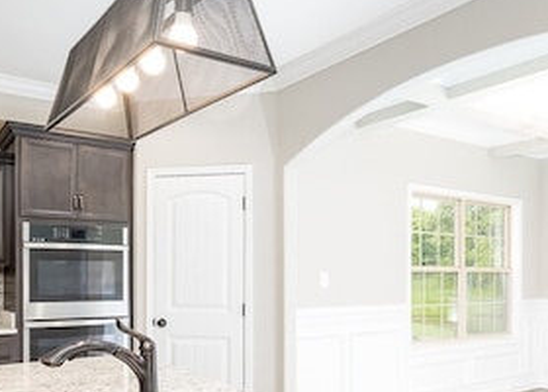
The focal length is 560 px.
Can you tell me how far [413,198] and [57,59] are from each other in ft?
11.2

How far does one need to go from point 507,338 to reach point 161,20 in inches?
232

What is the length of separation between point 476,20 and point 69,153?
269 cm

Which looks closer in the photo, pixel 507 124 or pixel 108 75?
pixel 108 75

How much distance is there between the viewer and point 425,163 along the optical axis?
18.3 ft

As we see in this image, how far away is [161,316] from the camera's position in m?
4.07

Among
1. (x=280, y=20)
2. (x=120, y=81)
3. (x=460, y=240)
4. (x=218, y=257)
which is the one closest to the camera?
(x=120, y=81)

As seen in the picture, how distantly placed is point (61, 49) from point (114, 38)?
2.39 meters

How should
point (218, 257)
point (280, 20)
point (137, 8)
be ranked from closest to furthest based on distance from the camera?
point (137, 8) → point (280, 20) → point (218, 257)

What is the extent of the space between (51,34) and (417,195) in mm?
3575

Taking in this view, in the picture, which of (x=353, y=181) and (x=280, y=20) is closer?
(x=280, y=20)

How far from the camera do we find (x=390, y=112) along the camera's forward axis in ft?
15.0

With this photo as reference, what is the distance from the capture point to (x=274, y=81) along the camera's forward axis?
14.3ft

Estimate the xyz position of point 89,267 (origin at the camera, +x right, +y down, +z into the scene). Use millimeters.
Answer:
(-1298, 517, 3884)

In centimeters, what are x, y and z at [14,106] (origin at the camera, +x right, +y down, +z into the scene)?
(-189, -62, 420)

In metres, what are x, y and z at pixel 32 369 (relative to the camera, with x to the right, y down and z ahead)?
(-0.99, 0.71, 2.19)

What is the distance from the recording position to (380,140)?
5.26m

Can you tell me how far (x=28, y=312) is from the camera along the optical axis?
11.9 ft

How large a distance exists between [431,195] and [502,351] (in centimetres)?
194

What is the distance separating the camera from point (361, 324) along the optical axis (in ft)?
15.7

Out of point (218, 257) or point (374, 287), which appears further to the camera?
point (374, 287)

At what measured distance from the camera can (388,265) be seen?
5.12 metres

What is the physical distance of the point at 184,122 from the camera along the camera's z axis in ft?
14.0
